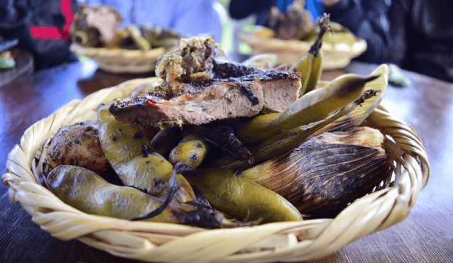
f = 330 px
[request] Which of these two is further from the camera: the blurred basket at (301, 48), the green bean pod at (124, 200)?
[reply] The blurred basket
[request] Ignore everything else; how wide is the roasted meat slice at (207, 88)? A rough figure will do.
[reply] About 7cm
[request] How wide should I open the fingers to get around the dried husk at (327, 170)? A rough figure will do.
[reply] About 6cm
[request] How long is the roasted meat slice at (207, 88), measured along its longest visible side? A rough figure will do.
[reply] About 16cm
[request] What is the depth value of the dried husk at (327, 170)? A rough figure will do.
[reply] About 26cm
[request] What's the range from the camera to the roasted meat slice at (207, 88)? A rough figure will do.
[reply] About 27cm
